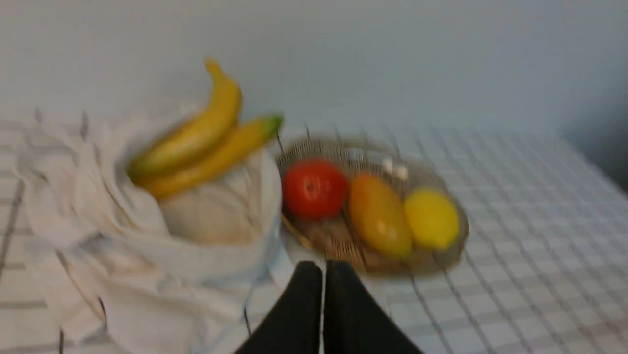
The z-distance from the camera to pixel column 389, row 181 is 24 in.
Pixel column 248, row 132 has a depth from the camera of 18 in.
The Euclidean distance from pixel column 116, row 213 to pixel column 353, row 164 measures 14 in.
